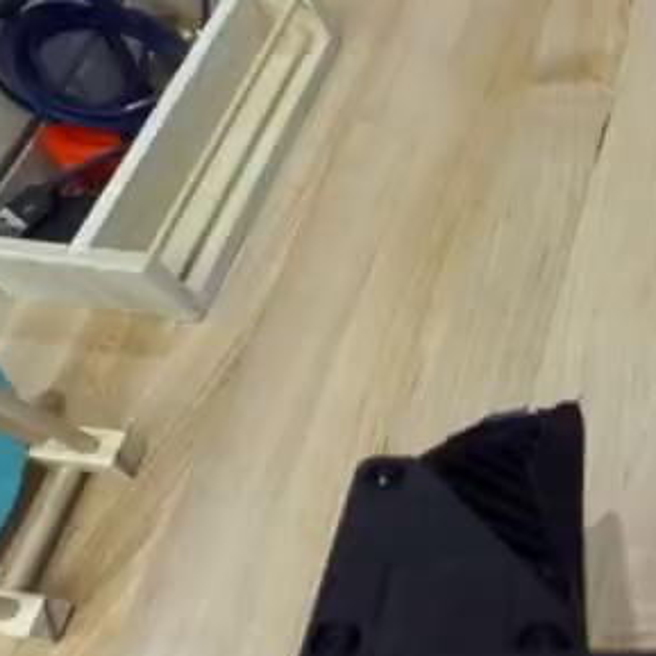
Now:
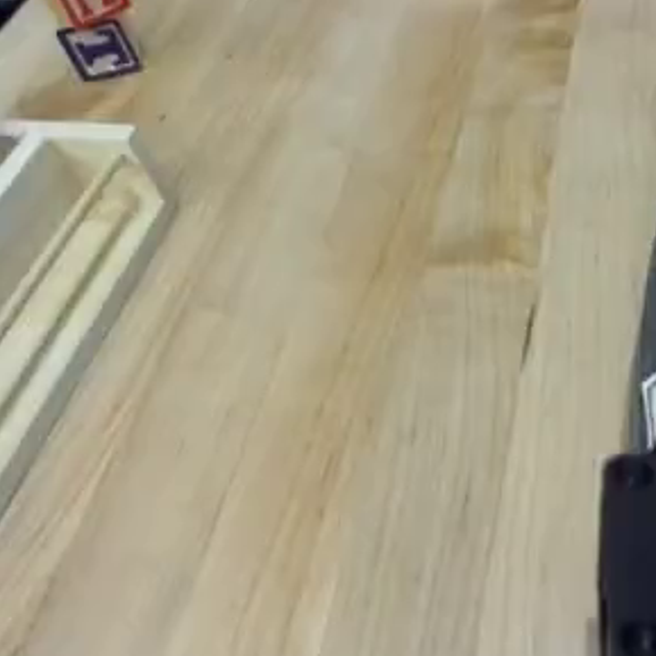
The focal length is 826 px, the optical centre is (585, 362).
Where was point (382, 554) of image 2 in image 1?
[481, 295]
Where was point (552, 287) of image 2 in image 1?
[625, 100]
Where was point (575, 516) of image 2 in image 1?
[622, 273]
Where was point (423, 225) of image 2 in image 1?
[526, 52]
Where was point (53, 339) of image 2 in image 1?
[257, 142]
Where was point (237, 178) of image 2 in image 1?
[384, 16]
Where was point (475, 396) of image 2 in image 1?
[556, 185]
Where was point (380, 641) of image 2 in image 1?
[477, 350]
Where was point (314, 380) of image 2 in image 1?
[438, 173]
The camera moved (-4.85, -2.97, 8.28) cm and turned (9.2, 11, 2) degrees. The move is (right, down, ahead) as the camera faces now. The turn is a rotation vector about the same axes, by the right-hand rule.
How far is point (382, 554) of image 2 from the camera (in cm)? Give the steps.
In image 1: (481, 295)
Lens distortion: small
Corrected for the turn = (481, 295) rotated by (-9.2, -11, -2) degrees = (313, 435)
Disparity in y = 435 − 554 = -119 px
Pixels from centre = 435 − 362 = 73 px
Depth = (focal length × move down − pixels from centre × move ahead) ÷ disparity = (826 × (-2.97) − 73 × 8.28) ÷ (-119) = (-2453.22 − 604.44) ÷ (-119) = -3057.66 ÷ (-119) = 25.7 cm
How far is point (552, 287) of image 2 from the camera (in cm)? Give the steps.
In image 1: (625, 100)
Lens distortion: small
Corrected for the turn = (625, 100) rotated by (-9.2, -11, -2) degrees = (460, 240)
Disparity in x = 460 − 552 = -92 px
Pixels from centre = 460 − 585 = -125 px
Depth = (focal length × move right − pixels from centre × move ahead) ÷ disparity = (826 × (-4.85) − (-125) × 8.28) ÷ (-92) = (-4006.1 − (-1035)) ÷ (-92) = -2971.1 ÷ (-92) = 32.3 cm
